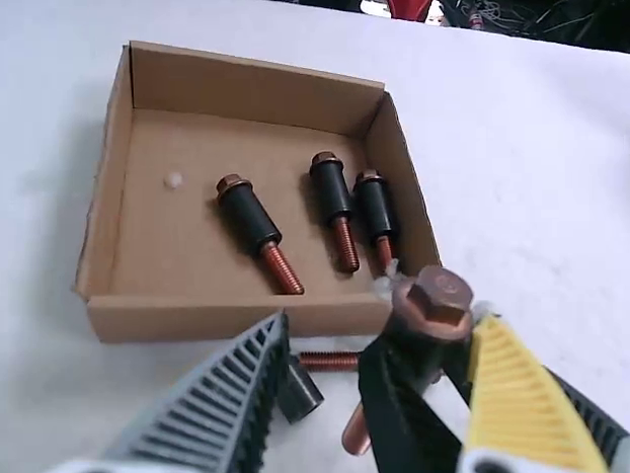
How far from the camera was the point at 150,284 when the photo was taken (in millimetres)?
234

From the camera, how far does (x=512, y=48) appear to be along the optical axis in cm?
36.5

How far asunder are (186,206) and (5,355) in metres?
0.111

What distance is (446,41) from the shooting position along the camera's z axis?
0.359m

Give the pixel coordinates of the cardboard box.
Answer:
(144,296)

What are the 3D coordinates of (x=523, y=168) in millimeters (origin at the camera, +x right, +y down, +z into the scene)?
(136, -44, 299)

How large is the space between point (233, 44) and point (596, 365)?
299mm

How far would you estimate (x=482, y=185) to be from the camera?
0.288 meters

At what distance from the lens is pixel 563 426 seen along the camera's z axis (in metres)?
0.079

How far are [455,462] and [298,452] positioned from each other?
138 millimetres

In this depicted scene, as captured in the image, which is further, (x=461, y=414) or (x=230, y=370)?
(x=461, y=414)

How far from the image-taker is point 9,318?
217 mm

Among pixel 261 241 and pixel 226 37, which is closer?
pixel 261 241

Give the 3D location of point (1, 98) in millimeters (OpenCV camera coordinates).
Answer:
(-192, -84, 280)

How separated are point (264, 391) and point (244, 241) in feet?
0.512

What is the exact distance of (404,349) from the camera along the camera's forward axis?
4.19 inches

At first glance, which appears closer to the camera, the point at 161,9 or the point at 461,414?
the point at 461,414

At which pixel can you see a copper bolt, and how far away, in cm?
(434, 295), 10.3 cm

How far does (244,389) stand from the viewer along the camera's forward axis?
0.097 meters
